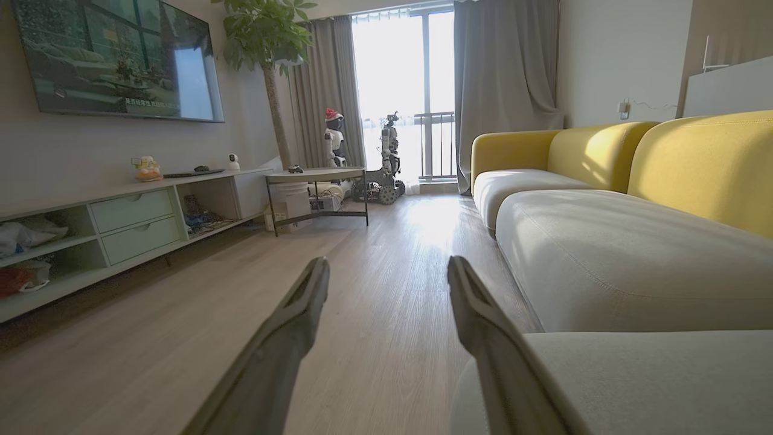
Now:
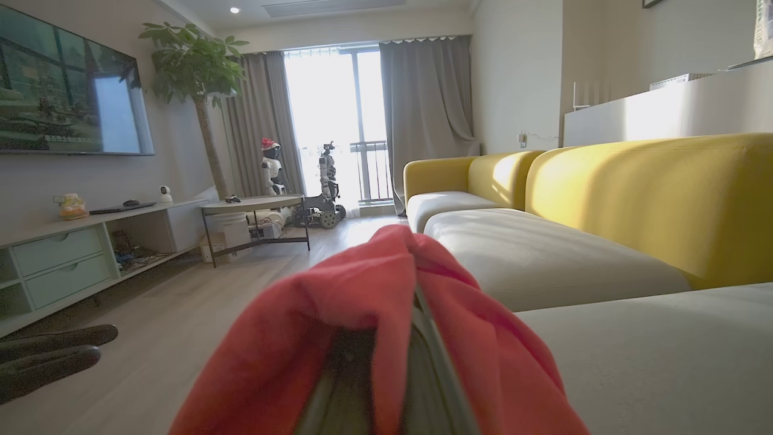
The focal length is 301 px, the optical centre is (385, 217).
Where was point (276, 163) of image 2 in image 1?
[339, 134]
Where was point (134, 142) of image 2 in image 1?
[207, 109]
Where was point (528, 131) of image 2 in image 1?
[633, 99]
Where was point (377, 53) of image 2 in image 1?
[450, 14]
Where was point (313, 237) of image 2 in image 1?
[371, 213]
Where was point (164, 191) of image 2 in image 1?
[232, 158]
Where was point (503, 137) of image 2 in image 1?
[596, 107]
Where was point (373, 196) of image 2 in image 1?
[435, 172]
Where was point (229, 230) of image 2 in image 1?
[290, 200]
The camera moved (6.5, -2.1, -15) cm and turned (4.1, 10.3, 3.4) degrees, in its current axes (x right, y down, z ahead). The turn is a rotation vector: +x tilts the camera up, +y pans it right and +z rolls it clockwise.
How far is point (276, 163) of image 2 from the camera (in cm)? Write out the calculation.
Match in image 1: (339, 134)
Lens distortion: small
Without the rotation = (339, 134) rotated by (-4.1, -10.3, -3.4) degrees = (278, 158)
Shift in y = 158 - 163 = -5 px, too small to triangulate
Estimated depth: about 354.7 cm
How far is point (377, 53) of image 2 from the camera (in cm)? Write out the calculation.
Match in image 1: (450, 14)
Lens distortion: small
Without the rotation = (450, 14) rotated by (-4.1, -10.3, -3.4) degrees = (383, 46)
Shift in y = 46 - 53 = -7 px, too small to triangulate
Estimated depth: about 391.2 cm
